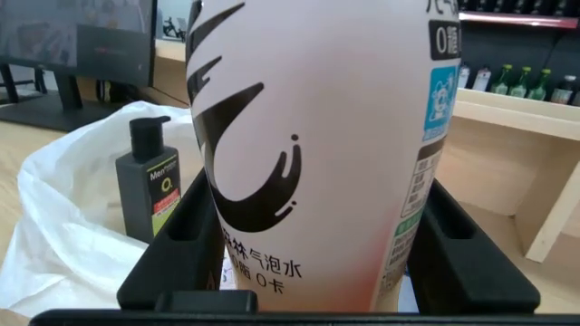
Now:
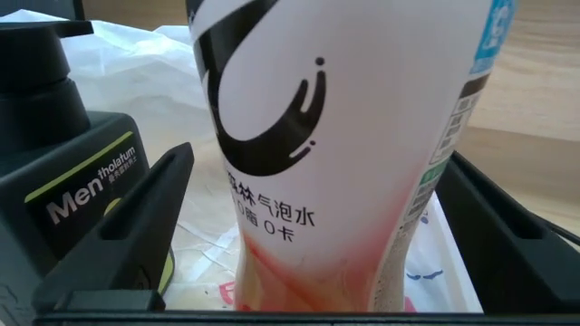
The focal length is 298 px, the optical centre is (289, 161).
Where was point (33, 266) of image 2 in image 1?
[141, 196]
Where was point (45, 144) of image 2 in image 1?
[151, 160]
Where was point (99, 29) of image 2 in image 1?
[168, 111]
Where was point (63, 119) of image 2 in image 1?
[157, 153]
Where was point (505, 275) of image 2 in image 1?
on the gripper
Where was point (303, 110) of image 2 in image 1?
moved
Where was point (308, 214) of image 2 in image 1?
moved
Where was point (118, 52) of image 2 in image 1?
[174, 122]
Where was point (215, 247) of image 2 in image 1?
hidden
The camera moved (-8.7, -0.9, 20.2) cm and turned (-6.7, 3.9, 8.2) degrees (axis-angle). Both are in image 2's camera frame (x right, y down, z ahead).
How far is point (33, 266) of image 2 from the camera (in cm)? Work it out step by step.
Same point in image 1: (141, 196)
Lens distortion: small
With the camera's turn undone = (141, 196) rotated by (6.7, -3.9, -8.2) degrees = (121, 184)
Parallax in x = 121 − 33 = 88 px
Pixels from centre = 121 − 289 = -168 px
Depth = (focal length × move right − pixels from centre × move ahead) ÷ parallax = (298 × (-8.7) − (-168) × 20.2) ÷ 88 = (-2592.6 − (-3393.6)) ÷ 88 = 801 ÷ 88 = 9.1 cm
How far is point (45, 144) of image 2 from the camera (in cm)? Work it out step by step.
Same point in image 1: (151, 160)
Lens distortion: small
With the camera's turn undone = (151, 160) rotated by (6.7, -3.9, -8.2) degrees = (124, 146)
Parallax in x = 124 − 45 = 79 px
Pixels from centre = 124 − 289 = -165 px
Depth = (focal length × move right − pixels from centre × move ahead) ÷ parallax = (298 × (-8.7) − (-165) × 20.2) ÷ 79 = (-2592.6 − (-3333)) ÷ 79 = 740.4 ÷ 79 = 9.4 cm
